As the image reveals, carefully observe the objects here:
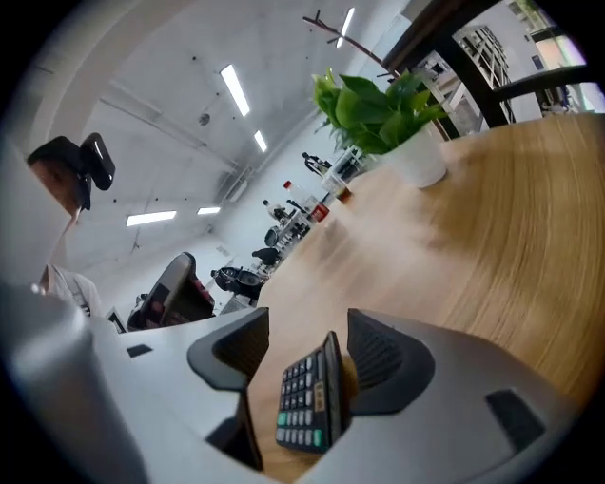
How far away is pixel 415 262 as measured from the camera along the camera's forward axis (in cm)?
15.3

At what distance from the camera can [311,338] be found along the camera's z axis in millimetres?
218

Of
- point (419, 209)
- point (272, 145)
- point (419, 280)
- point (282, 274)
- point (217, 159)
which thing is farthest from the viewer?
point (272, 145)

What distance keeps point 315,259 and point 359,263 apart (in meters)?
0.207

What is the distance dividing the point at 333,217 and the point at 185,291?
0.530 metres

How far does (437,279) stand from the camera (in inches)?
4.58

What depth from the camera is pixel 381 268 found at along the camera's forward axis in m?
0.198

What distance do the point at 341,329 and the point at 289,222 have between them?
254.5cm

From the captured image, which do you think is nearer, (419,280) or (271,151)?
(419,280)

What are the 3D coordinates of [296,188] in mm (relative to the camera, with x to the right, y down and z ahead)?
(-22, -187, 484)

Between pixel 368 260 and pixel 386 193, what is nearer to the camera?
pixel 368 260

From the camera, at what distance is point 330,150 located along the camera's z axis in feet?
18.205

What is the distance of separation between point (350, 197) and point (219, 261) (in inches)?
223.07

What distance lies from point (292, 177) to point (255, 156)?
1.740 meters

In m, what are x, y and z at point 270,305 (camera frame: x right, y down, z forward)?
(-0.118, 0.236, 0.502)

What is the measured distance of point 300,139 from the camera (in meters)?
5.240

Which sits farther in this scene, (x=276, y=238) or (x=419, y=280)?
(x=276, y=238)

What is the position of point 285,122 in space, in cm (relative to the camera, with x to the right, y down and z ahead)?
(-70.4, -487.2, 480.8)

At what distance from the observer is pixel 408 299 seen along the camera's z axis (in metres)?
0.133

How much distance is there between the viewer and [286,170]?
18.344ft

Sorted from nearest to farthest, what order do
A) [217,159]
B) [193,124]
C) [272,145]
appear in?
[193,124] → [217,159] → [272,145]

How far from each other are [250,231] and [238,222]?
690mm

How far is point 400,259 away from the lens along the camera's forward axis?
0.587 feet
